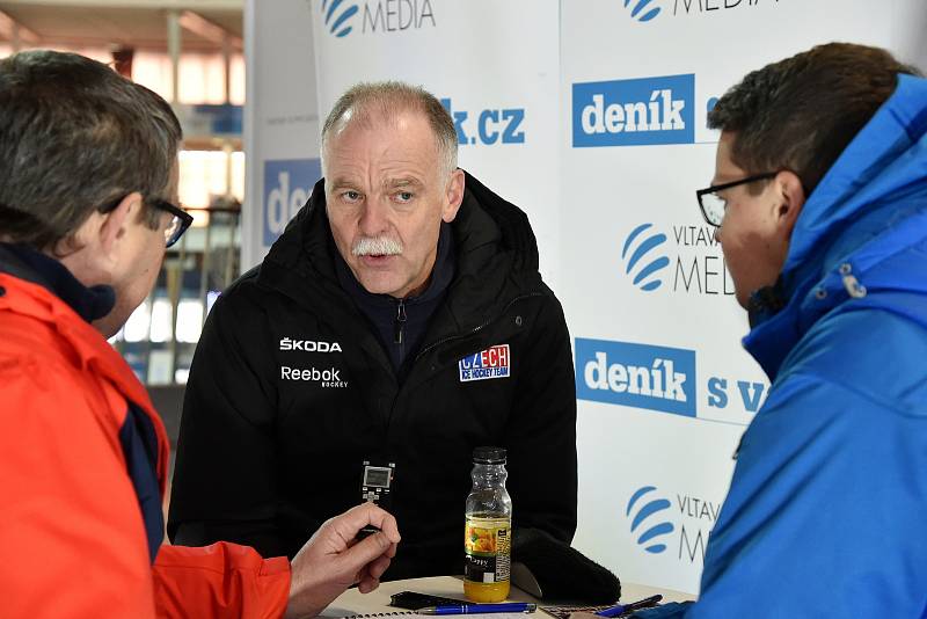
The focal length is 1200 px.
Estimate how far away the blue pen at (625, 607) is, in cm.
178.1
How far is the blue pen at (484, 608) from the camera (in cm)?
174.6
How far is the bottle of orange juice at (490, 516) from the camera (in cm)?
182.5
